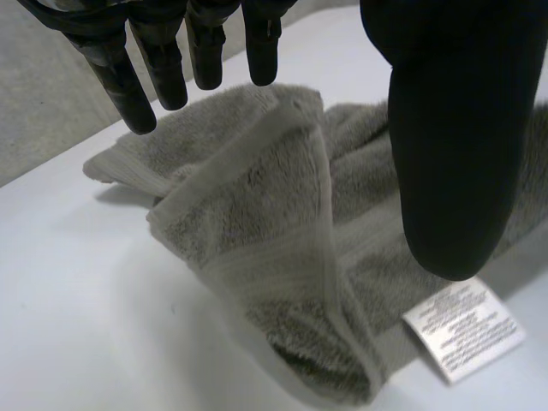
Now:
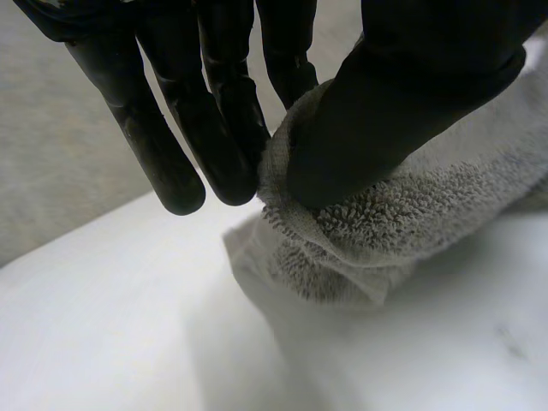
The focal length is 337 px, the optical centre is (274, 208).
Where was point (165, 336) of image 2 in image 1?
[50, 379]
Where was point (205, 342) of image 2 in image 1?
[110, 372]
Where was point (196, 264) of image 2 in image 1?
[80, 271]
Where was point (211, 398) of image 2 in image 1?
out of view
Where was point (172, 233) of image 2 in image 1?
[39, 237]
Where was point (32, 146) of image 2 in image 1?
out of view
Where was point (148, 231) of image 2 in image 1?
[2, 240]
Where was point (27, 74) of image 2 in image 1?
out of view
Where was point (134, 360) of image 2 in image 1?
out of view
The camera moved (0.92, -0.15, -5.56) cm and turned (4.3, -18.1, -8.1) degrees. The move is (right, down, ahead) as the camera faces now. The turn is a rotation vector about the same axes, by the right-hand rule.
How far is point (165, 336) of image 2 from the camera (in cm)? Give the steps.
In image 1: (50, 379)
Lens distortion: small
Without the rotation = (50, 379) rotated by (-4.3, 18.1, 8.1) degrees = (156, 361)
Parallax in y = 361 - 336 = 25 px
Pixels from centre = 361 - 208 = 153 px
Depth = (focal length * move down - pixels from centre * move ahead) / parallax = (337 * (-0.15) - 153 * (-5.56)) / 25 = (-50.55 - (-850.68)) / 25 = 800.13 / 25 = 32.0 cm
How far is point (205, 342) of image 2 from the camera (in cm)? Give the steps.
In image 1: (110, 372)
Lens distortion: small
Without the rotation = (110, 372) rotated by (-4.3, 18.1, 8.1) degrees = (203, 369)
Parallax in y = 369 - 342 = 27 px
Pixels from centre = 369 - 208 = 161 px
Depth = (focal length * move down - pixels from centre * move ahead) / parallax = (337 * (-0.15) - 161 * (-5.56)) / 27 = (-50.55 - (-895.16)) / 27 = 844.61 / 27 = 31.3 cm
